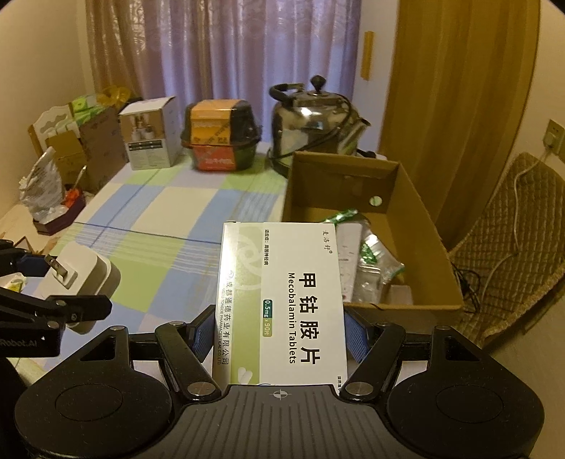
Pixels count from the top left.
[request] Can you tell how far the spot at (276, 352) is from the camera? I need it in cm. Round it.
[reply] 12
[request] which one is more distant the spot at (416, 200) or the medicine box at pixel (284, 299)
[reply] spot at (416, 200)
[request] What distance separates the spot at (276, 352) from the spot at (402, 278)? I need it in cm. Round it.
[reply] 38
[request] Find the depth of the spot at (52, 181). I need it in cm. Round it.
[reply] 94
[request] Can you measure the medicine box at pixel (284, 299) to the spot at (163, 94)? I need it in cm. Round it.
[reply] 183
